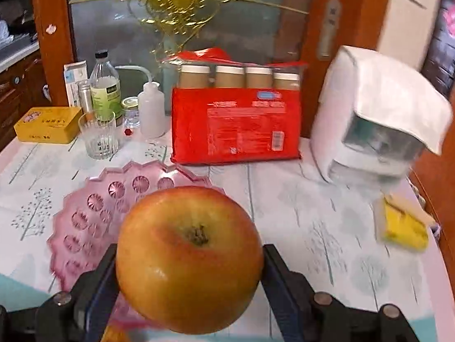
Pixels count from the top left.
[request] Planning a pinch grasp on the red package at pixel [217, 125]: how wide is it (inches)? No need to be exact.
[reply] Around 6 inches across.
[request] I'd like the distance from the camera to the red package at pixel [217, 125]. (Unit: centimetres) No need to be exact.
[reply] Close to 48 centimetres.
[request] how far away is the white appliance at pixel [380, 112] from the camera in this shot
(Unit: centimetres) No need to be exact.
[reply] That's 34 centimetres.
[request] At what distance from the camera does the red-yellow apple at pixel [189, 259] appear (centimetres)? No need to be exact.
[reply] Approximately 8 centimetres.
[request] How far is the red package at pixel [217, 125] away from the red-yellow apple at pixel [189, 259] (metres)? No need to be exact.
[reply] Around 0.42 metres.
